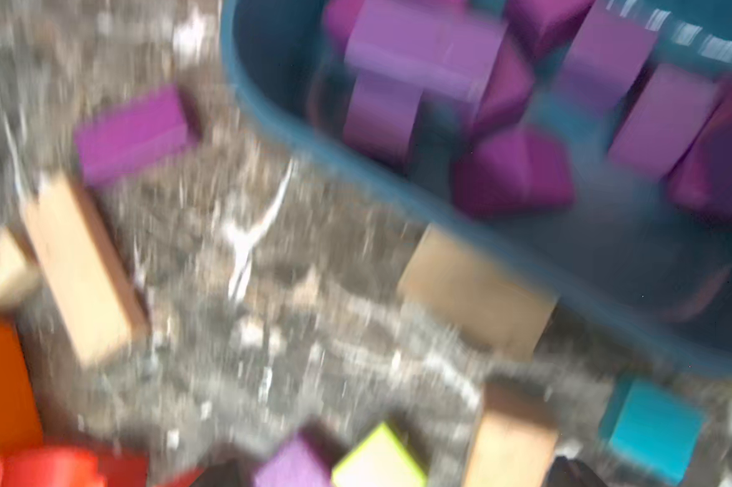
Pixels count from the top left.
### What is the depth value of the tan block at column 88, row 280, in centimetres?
20.5cm

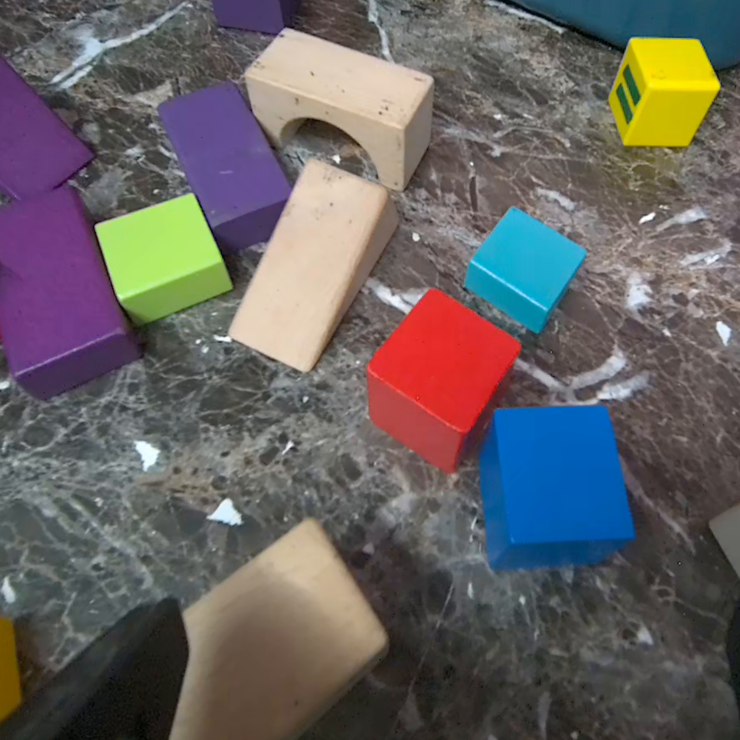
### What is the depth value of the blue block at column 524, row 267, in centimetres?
18.0cm

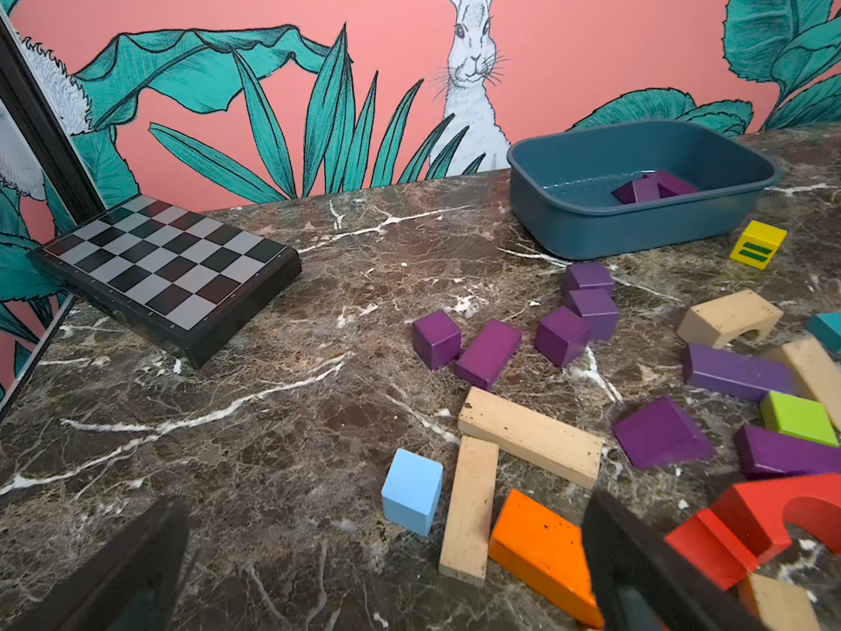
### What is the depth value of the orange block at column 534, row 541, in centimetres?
20.9cm

